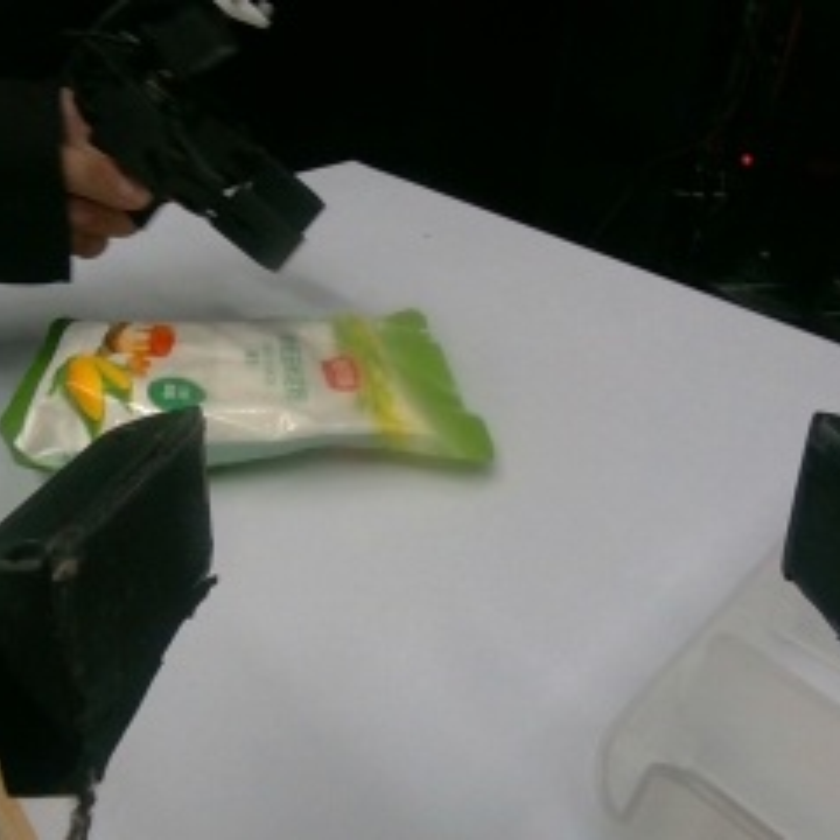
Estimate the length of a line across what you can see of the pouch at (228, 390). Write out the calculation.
Physical size: about 21.2 cm
Edge pixels: (15, 392), (456, 388)
Size in pixels = sqrt((456 - 15)^2 + (392 - 388)^2) = 441 px
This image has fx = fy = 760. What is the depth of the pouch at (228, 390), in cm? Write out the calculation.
Depth = focal length * physical size / size in pixels = 760 * 21.2 / 441 = 36.5 cm
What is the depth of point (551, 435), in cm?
39.4
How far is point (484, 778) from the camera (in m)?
0.240
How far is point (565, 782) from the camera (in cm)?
24.0
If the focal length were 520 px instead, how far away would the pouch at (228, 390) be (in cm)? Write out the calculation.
Depth = focal length * physical size / size in pixels = 520 * 21.2 / 441 = 25.0 cm
